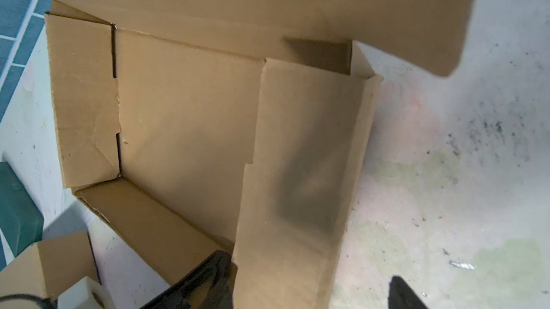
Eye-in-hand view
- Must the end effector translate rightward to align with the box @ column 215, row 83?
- nope
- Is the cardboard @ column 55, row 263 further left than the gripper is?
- yep
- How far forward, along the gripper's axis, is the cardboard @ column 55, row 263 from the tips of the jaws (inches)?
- ~6.3 inches
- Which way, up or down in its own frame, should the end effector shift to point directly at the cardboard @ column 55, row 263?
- down
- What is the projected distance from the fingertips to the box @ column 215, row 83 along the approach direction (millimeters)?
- ~153 millimeters
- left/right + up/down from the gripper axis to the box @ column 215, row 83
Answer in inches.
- left 2.9 inches / up 1.3 inches
